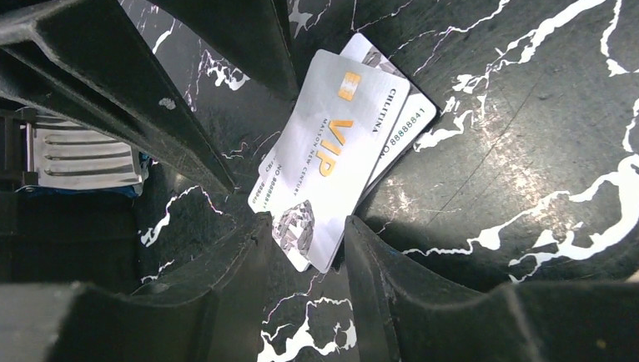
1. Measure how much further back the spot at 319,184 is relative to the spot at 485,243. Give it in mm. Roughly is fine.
42 mm
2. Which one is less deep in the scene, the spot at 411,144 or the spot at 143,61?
the spot at 143,61
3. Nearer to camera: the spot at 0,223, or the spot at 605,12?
the spot at 605,12
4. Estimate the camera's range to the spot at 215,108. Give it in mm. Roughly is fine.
231 mm
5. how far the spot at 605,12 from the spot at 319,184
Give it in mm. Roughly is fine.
111 mm
